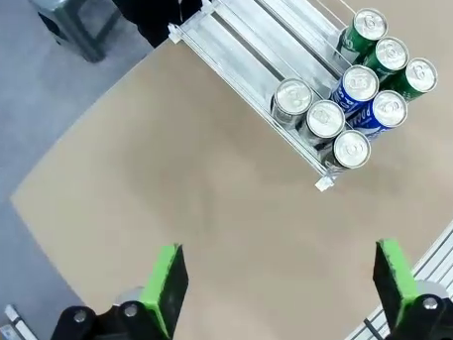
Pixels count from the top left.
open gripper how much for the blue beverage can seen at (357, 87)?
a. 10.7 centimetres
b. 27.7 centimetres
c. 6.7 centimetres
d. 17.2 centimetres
c
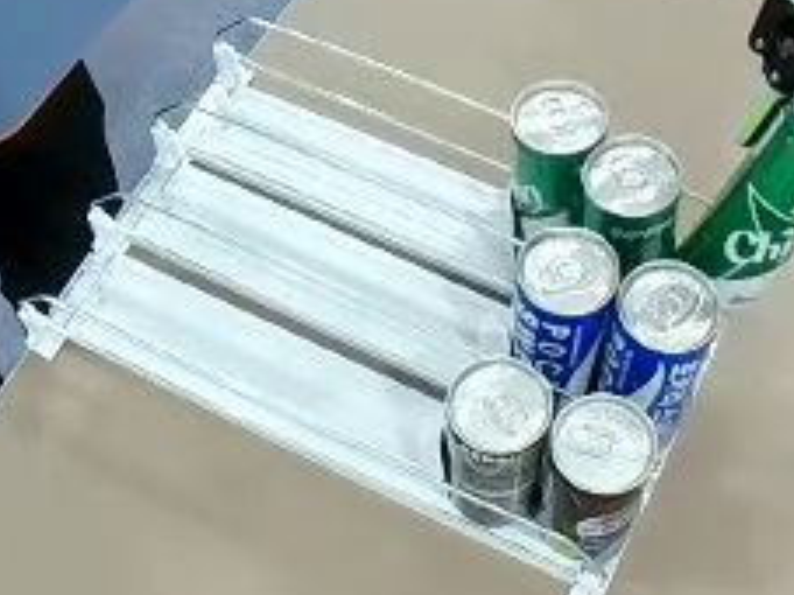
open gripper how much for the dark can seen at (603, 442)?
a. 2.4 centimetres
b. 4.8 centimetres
b
